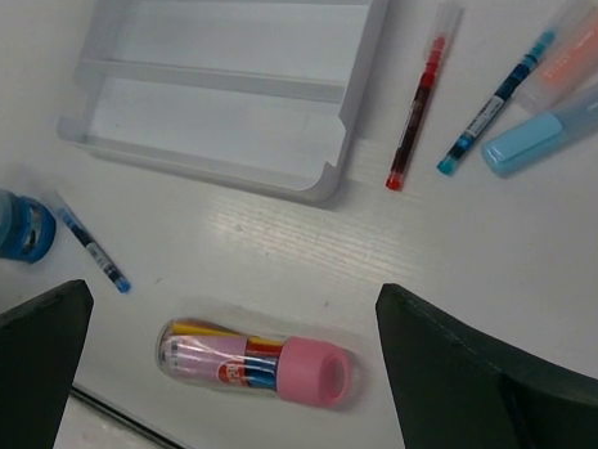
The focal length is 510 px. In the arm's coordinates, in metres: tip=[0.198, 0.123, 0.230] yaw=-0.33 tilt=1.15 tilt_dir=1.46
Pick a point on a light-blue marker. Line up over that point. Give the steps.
Light-blue marker: at (563, 120)
Where the gripper would land: (384, 325)
Error right in the image ≈ 0.118 m
Error up in the image ≈ 0.122 m
Image right, in the arm's axes = (cos(yaw), sin(yaw)) = (cos(-0.33), sin(-0.33)) = (0.946, -0.324)
Image up, in the arm's axes = (-sin(yaw), cos(yaw)) = (0.324, 0.946)
Move = error right * image right + error up * image up = 0.118 * (0.946, -0.324) + 0.122 * (0.324, 0.946) = (0.151, 0.077) m
Target = tip + move = (0.198, 0.123) + (0.151, 0.077) = (0.349, 0.200) m
Length of the move = sqrt(0.151^2 + 0.077^2) = 0.169 m
Already lined up (within 0.02 m)? 0.169 >= 0.02, so no
